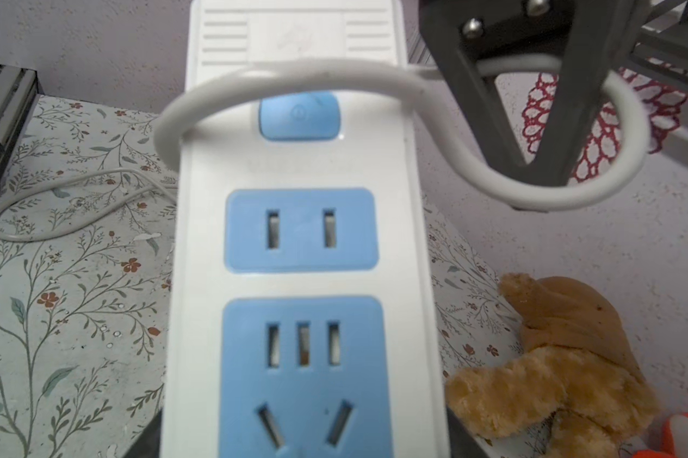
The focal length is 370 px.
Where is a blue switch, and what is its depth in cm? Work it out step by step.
Pixel: (302, 117)
Opposite edges: (259, 118), (339, 115)
Size in pixels = sqrt((339 - 259)^2 + (118 - 115)^2) = 80 px
Physical size ≈ 1.9 cm
Distance = focal length * physical size / size in pixels = 370 * 1.9 / 80 = 8.8 cm
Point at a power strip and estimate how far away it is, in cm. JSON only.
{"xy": [305, 452], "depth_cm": 7.3}
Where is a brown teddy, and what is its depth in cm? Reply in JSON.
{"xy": [577, 377], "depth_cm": 36.5}
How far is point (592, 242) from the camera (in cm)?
54.6
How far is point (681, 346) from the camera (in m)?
0.46
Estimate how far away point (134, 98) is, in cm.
71.3
